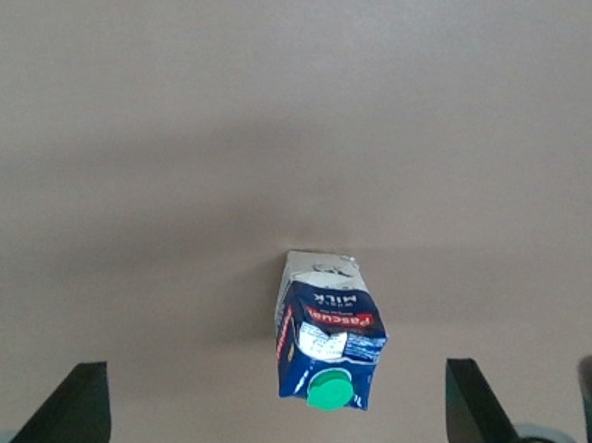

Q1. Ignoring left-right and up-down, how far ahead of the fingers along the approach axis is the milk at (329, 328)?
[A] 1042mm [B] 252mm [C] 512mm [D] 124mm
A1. [B]

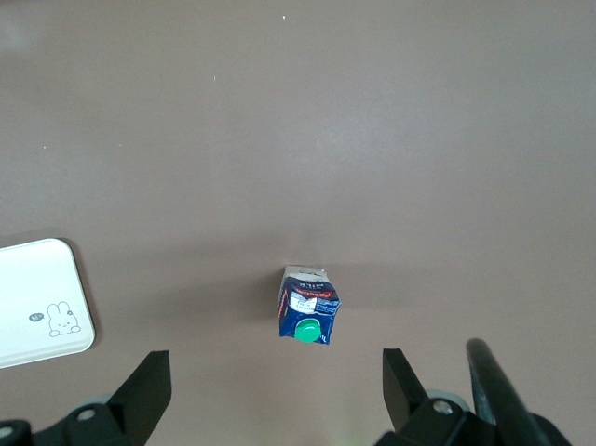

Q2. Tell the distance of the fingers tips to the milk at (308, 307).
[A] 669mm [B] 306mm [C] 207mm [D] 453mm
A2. [B]

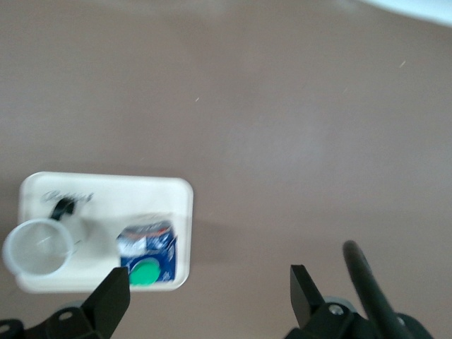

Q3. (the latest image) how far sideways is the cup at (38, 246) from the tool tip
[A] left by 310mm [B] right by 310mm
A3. [A]

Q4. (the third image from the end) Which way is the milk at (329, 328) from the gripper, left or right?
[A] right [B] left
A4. [A]

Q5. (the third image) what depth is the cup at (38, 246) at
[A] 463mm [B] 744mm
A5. [A]

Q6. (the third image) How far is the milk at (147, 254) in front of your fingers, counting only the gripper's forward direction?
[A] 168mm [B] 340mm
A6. [A]

